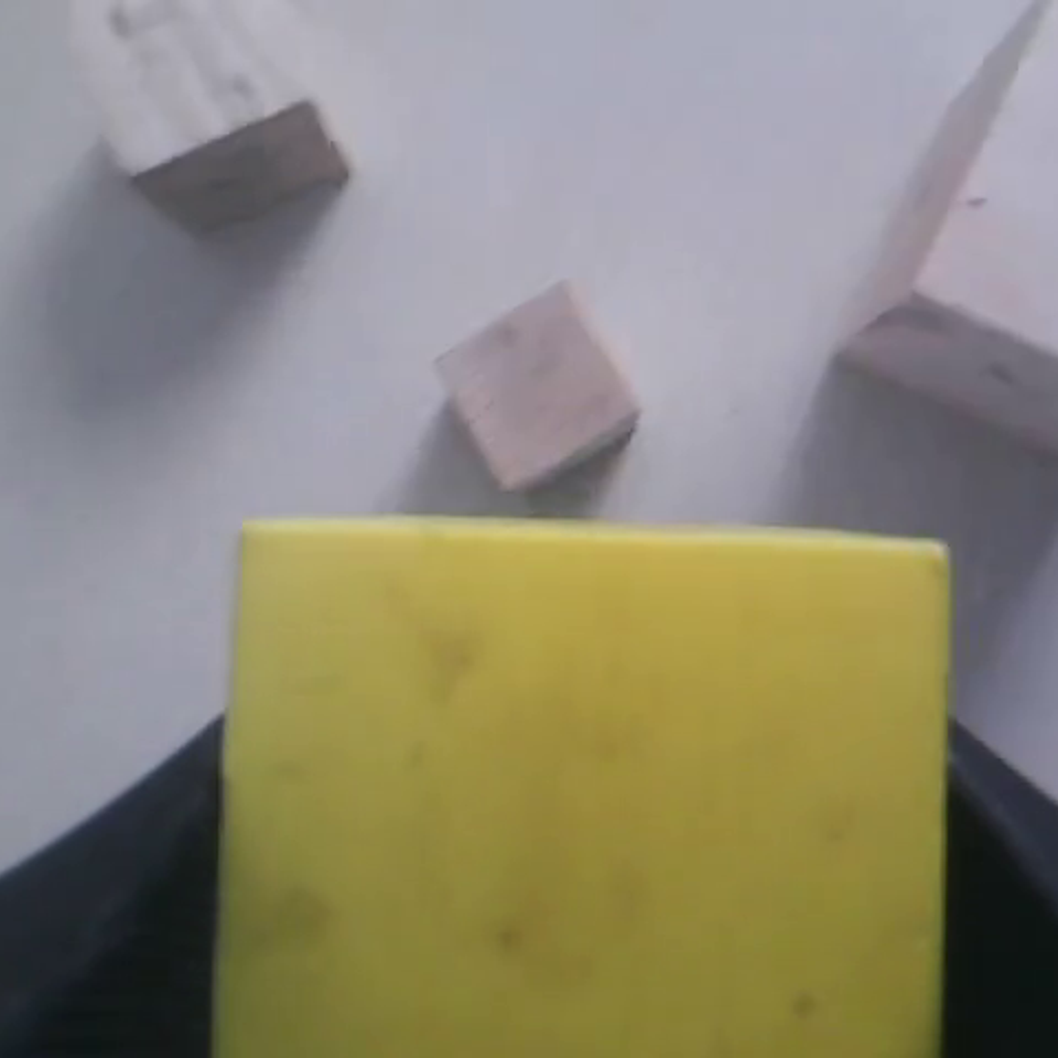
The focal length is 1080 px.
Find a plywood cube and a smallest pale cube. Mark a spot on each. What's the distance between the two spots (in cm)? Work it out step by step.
Plywood cube: at (214, 131), depth ≈ 26.3 cm
Smallest pale cube: at (538, 391), depth ≈ 26.7 cm
Gap across the image ≈ 9.9 cm
Depth gap = 26.7 - 26.3 = 0.4 cm
Total distance = sqrt(gap across the image^2 + depth gap^2) = sqrt(9.9^2 + 0.4^2) = 9.9 cm
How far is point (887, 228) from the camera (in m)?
0.308
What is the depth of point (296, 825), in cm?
8.0
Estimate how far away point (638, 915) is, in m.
0.077
